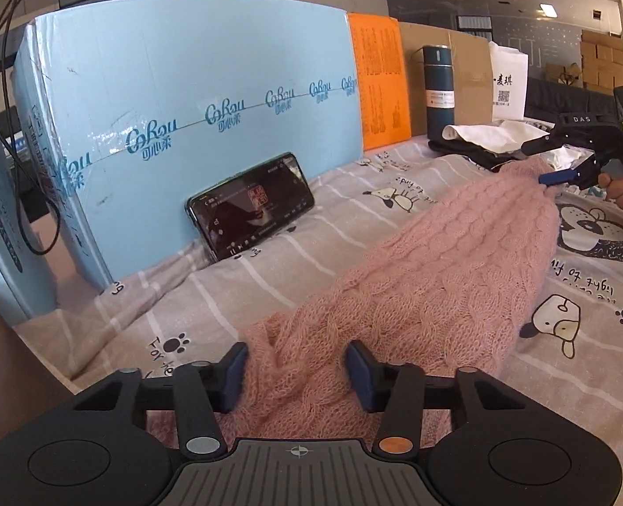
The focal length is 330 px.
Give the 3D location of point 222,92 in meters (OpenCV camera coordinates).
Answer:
(-0.089, -0.165, 0.298)

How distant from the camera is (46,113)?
0.169 metres

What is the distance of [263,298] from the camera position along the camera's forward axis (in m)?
0.252

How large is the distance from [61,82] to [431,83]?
0.679 m

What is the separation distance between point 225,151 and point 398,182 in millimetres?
213

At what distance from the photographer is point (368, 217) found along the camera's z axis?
33.1cm

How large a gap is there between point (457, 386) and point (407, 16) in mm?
7256

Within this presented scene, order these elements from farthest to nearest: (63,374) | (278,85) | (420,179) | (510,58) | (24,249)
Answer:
(510,58) > (420,179) > (278,85) > (24,249) > (63,374)

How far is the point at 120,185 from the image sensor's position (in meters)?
0.236

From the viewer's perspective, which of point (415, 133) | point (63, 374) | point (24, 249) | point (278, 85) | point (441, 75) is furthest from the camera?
point (415, 133)

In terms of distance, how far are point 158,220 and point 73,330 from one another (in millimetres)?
123

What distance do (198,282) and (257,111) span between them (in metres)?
0.203

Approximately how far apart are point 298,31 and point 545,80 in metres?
2.025

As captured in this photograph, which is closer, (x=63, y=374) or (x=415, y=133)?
(x=63, y=374)

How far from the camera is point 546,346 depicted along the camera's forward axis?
166 millimetres

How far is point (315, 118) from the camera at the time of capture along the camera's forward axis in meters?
0.427

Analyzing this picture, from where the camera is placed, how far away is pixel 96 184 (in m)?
0.218

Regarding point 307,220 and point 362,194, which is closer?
point 307,220

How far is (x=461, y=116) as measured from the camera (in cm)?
78.4

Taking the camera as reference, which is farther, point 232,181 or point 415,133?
point 415,133

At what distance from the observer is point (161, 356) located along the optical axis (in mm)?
207

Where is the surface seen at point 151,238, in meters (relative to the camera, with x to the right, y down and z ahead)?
(-0.144, -0.014, 0.272)

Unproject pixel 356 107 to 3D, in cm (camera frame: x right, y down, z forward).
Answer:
(7.6, -24.6, 51.3)
